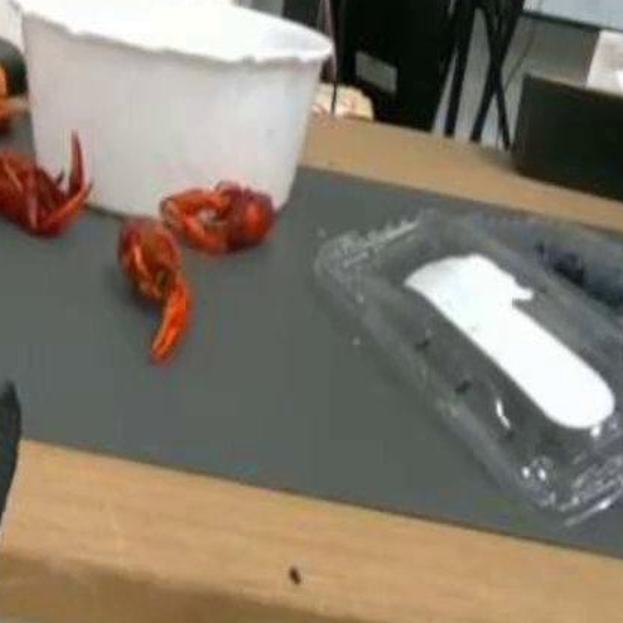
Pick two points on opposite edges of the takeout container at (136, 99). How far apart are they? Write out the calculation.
Actual size ≈ 18.0 cm
Edge pixels: (29, 82), (304, 128)
Apparent size = √((304 − 29)² + (128 − 82)²) = 279 px
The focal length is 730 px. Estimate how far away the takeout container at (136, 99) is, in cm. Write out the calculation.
Depth = focal length × actual size / apparent size = 730 × 18.0 / 279 = 47.1 cm
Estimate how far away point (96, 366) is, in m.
0.329
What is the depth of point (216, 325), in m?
0.376
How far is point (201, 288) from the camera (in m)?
0.408
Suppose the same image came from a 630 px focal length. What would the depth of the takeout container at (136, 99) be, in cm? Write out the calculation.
Depth = focal length × actual size / apparent size = 630 × 18.0 / 279 = 40.6 cm
